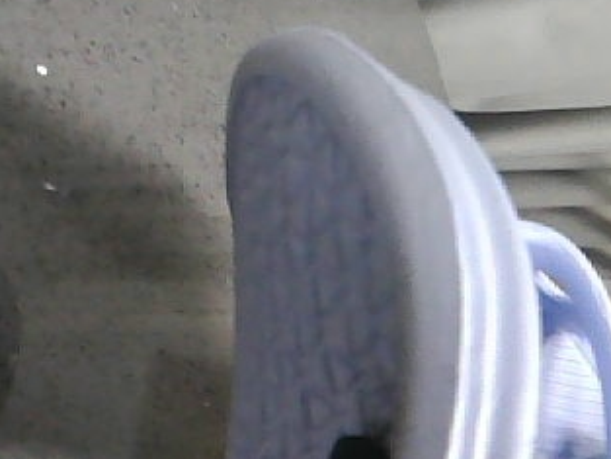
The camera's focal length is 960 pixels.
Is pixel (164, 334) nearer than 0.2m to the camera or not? no
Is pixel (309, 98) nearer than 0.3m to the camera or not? yes
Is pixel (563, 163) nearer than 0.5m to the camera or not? no
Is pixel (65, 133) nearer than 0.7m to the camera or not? yes
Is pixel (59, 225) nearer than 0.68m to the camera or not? yes
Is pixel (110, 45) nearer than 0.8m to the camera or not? yes
